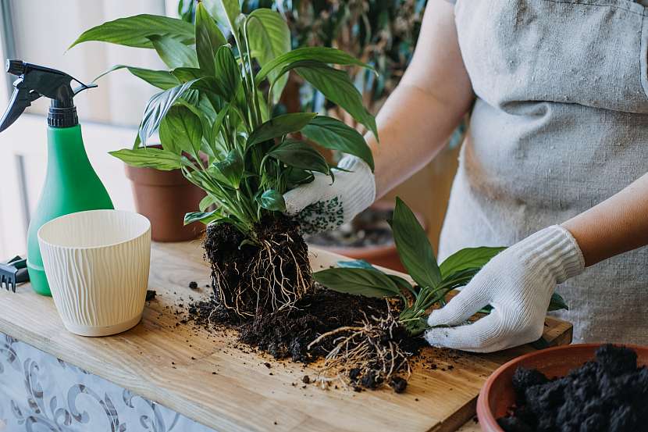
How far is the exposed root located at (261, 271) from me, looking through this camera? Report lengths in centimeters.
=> 123.0
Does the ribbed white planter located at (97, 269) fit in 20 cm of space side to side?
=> Yes
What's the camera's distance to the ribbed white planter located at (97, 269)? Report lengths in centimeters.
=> 116.4
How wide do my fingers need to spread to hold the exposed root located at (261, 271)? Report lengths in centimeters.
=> 11.5
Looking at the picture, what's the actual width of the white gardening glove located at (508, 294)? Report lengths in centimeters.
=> 9.6
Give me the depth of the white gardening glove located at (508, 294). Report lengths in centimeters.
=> 114.9
